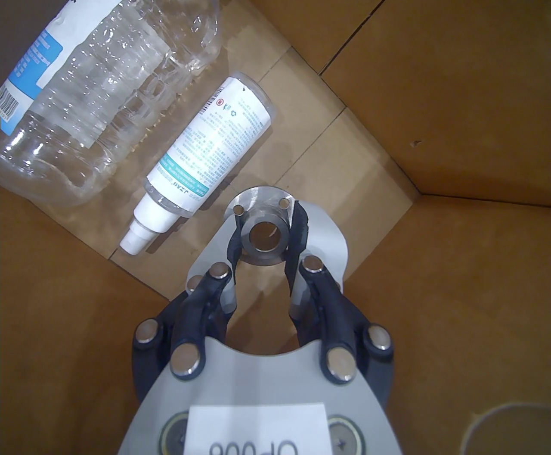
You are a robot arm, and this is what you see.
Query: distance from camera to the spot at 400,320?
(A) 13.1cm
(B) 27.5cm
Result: A
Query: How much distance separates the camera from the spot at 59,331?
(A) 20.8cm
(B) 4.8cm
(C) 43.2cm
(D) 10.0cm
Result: D
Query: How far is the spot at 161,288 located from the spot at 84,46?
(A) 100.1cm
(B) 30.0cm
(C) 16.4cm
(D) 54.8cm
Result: C
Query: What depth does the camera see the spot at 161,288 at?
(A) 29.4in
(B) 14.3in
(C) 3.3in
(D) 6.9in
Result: D
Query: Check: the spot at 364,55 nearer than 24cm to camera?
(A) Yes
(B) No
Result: A
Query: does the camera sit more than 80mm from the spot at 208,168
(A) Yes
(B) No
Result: A
